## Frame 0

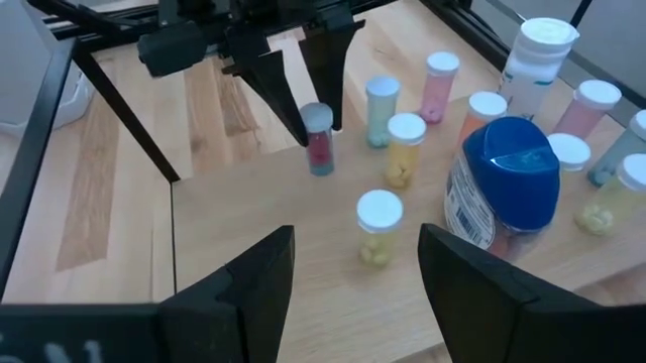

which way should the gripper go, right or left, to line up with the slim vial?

right

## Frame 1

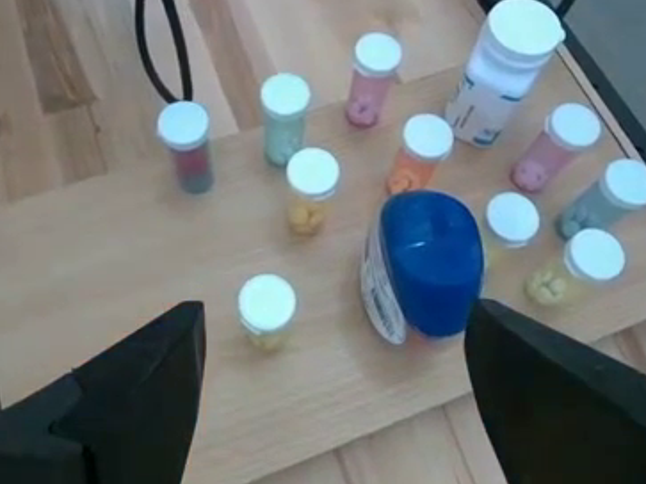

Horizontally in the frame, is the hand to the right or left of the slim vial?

right

